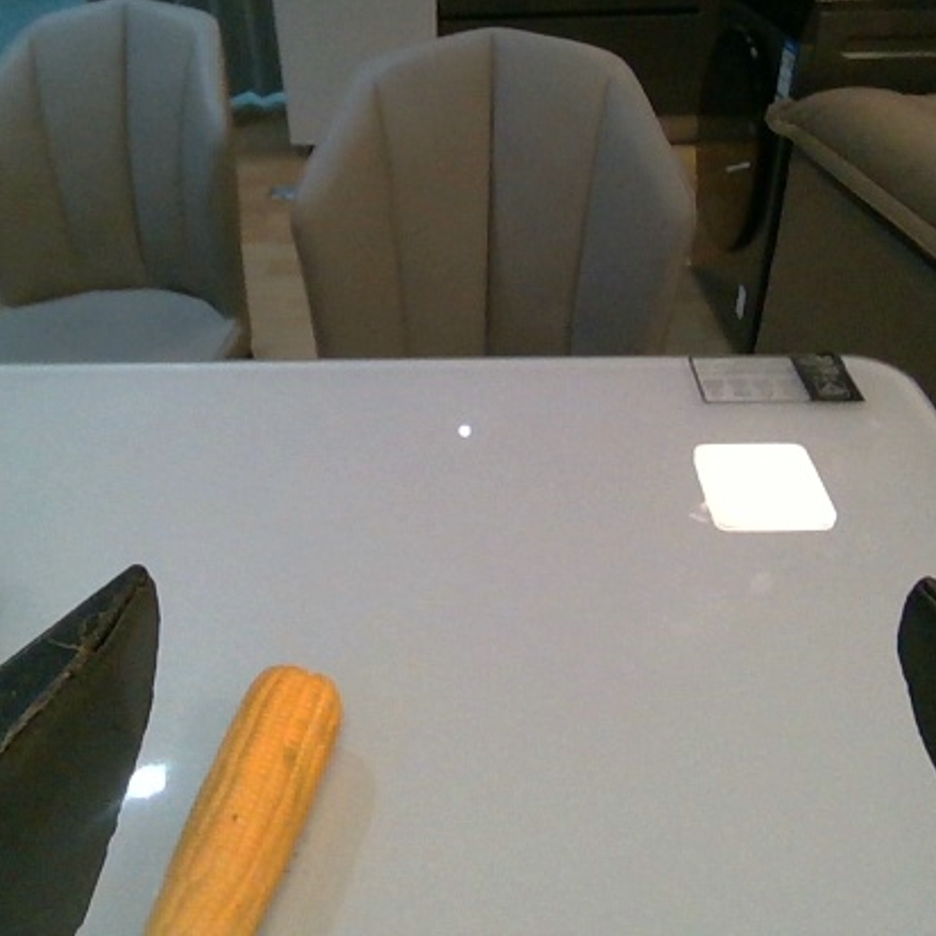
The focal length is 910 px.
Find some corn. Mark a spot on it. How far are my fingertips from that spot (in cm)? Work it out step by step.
Where the fingertips would meet: pixel (525, 605), depth ≈ 10.0 cm
Corn: pixel (250, 794), depth ≈ 40.0 cm
Forward = object depth − fingertip depth = 40.0 − 10.0 = 30.0 cm
Right of the fingertips ≈ -9.9 cm
Down from the fingertips ≈ 15.2 cm
Total distance = √(forward² + right² + down²) = √(30.0² + (-9.9)² + 15.2²) = 35.1 cm
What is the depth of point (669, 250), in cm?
91.8
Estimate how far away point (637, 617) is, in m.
0.570
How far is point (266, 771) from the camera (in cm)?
41.0
